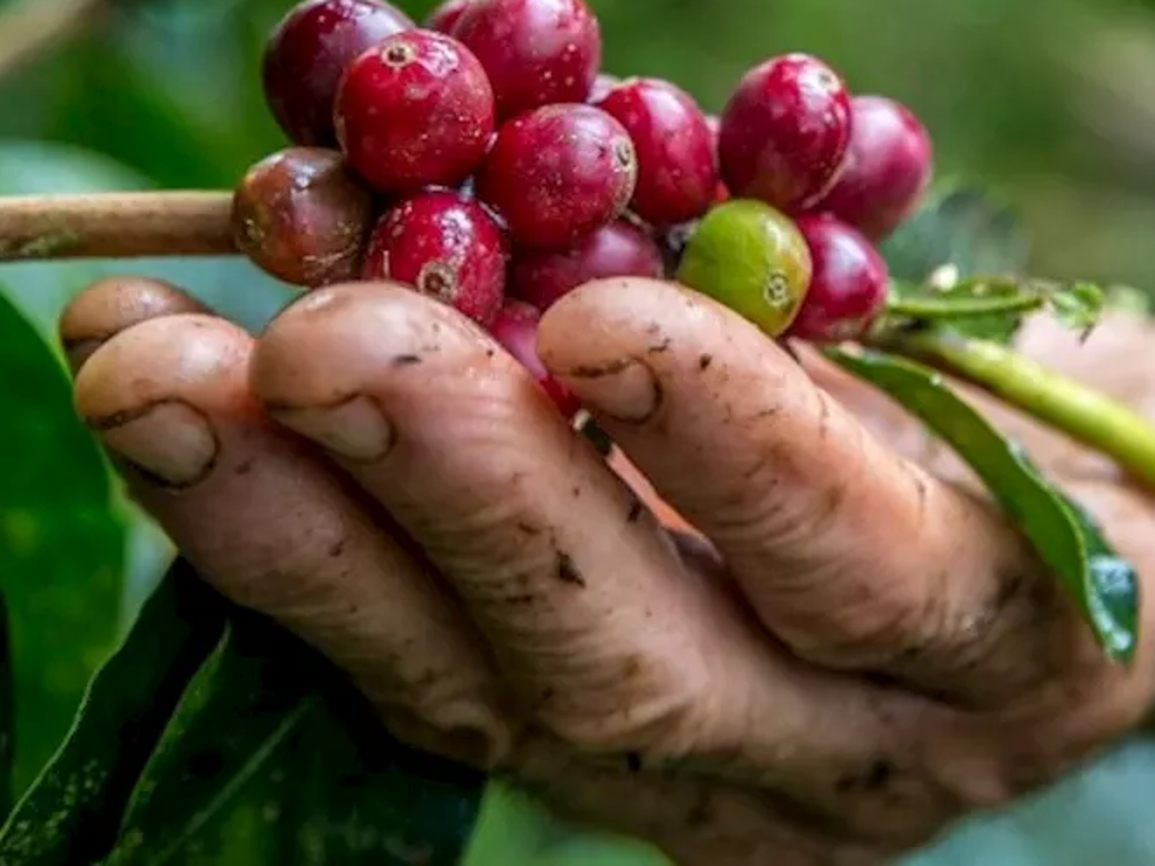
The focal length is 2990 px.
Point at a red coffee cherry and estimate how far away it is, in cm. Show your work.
Location: (416, 112)
Edges: (388, 195), (440, 35)
Size in pixels = √((440 − 388)² + (195 − 35)²) = 168 px
Actual size ≈ 1.5 cm
Distance from the camera = focal length × actual size / size in pixels = 2990 × 1.5 / 168 = 26.7 cm
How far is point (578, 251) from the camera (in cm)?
28.4
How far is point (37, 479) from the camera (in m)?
0.326
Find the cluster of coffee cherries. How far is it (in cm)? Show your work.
Location: (567, 166)
Edges: (280, 126), (908, 213)
Size in pixels = √((908 − 280)² + (213 − 126)²) = 634 px
Actual size ≈ 6.0 cm
Distance from the camera = focal length × actual size / size in pixels = 2990 × 6.0 / 634 = 28.3 cm
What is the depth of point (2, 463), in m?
0.326
